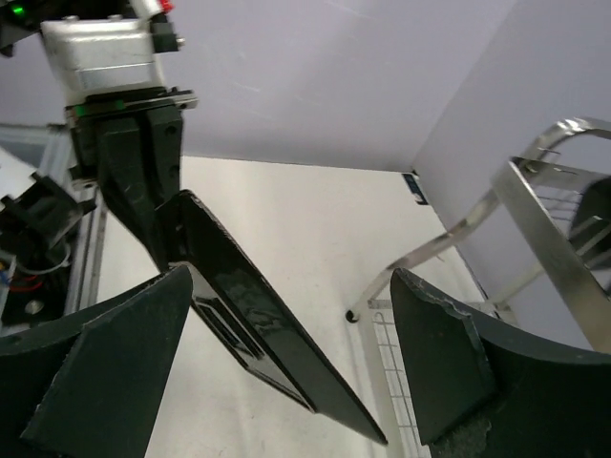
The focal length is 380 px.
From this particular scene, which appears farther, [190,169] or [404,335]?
[190,169]

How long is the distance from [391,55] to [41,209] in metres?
0.667

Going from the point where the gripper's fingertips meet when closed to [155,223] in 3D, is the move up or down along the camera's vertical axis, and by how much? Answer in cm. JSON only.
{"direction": "up", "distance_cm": 2.4}

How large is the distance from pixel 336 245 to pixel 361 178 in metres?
0.237

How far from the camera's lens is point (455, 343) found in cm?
8.7

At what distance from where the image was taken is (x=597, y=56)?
23.06 inches

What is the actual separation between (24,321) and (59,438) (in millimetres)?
523

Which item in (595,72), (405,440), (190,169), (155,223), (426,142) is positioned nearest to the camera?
(155,223)

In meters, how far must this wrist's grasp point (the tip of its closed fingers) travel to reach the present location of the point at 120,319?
0.069

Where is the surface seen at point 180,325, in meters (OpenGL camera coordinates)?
(-0.047, -0.034, -0.139)

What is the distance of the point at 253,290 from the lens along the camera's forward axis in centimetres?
22.0

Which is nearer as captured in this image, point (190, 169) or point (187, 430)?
point (187, 430)

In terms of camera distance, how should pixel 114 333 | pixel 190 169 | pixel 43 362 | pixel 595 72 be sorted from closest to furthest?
pixel 43 362 < pixel 114 333 < pixel 595 72 < pixel 190 169

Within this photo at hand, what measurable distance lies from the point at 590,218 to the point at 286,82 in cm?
60.0

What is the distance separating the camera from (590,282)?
0.909 feet

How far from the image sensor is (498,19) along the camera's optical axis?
73.4 centimetres

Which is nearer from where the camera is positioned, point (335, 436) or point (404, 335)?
point (404, 335)

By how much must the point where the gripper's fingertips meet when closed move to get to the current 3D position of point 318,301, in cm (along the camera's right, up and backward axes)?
(2.8, -9.7, -49.1)

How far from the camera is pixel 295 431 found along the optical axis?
498 millimetres

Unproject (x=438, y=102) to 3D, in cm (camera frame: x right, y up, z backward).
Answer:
(30.9, 30.7, -86.5)

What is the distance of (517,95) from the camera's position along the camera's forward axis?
71.1 centimetres

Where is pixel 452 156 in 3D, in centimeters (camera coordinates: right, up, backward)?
(34.4, 18.1, -87.0)

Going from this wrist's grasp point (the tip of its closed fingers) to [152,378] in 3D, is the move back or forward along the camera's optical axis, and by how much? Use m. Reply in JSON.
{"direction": "back", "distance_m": 0.036}

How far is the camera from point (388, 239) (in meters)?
0.788

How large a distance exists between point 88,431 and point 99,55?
0.168m

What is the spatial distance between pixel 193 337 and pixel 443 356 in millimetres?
501

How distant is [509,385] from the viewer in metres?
0.064
